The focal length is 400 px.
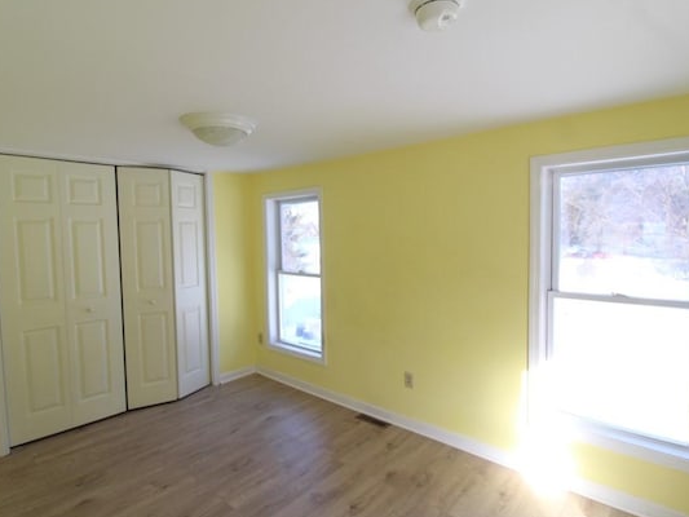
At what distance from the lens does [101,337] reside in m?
3.32

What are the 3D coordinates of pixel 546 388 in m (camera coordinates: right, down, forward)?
(1.26, 0.81, 2.47)

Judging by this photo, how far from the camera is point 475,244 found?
8.87ft

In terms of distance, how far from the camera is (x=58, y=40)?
4.33 feet

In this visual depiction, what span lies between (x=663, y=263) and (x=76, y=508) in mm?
3552

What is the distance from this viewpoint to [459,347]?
2824 mm

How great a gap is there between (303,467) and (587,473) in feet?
5.72

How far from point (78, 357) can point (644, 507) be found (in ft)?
13.0

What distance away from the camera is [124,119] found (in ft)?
7.21

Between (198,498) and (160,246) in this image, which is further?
(160,246)

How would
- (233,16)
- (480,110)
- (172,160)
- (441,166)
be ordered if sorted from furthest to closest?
(172,160) > (441,166) > (480,110) > (233,16)

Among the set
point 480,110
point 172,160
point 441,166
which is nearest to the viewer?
point 480,110

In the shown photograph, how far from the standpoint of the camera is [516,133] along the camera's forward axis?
2.49 m

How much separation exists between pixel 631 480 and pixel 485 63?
2.32 m

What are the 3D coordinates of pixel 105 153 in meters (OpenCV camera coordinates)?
(-1.85, -0.81, 3.07)

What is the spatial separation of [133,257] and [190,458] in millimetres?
1760

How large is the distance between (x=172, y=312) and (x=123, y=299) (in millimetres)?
431

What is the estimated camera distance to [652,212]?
2.14 metres

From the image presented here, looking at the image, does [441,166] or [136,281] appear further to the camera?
[136,281]

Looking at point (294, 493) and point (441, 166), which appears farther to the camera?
point (441, 166)

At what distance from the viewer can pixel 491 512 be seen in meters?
2.18

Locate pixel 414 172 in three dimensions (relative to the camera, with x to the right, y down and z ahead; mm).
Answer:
(526, -649, 3003)

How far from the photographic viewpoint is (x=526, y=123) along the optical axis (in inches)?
95.9
